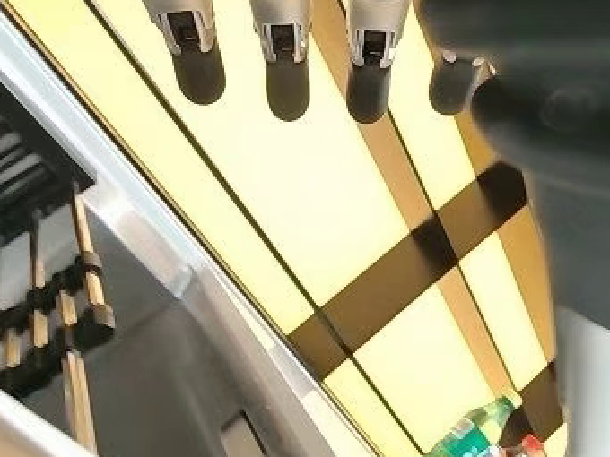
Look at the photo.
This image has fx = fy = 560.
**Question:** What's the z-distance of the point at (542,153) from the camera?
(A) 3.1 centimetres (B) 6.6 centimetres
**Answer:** B

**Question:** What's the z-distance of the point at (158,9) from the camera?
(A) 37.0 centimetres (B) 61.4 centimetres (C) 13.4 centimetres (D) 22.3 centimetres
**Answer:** C

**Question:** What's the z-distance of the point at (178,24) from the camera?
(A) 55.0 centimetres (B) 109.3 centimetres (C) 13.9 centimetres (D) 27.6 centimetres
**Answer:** C

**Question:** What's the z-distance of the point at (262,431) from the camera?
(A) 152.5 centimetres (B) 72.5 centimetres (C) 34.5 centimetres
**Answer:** C

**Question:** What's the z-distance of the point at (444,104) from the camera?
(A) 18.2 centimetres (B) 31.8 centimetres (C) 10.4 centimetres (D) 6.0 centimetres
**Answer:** A

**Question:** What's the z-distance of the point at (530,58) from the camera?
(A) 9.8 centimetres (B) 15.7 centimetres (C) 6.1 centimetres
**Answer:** C

